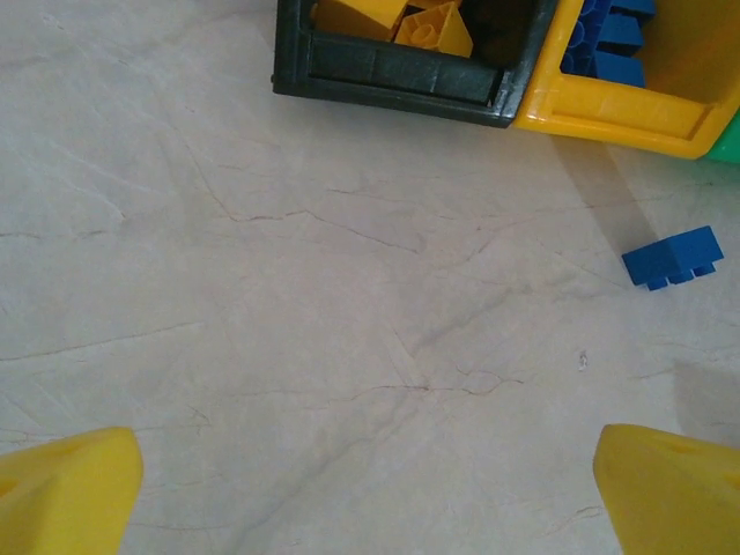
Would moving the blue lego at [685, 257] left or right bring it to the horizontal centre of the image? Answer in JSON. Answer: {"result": "left"}
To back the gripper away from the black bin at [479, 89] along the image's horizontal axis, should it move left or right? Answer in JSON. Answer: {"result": "left"}
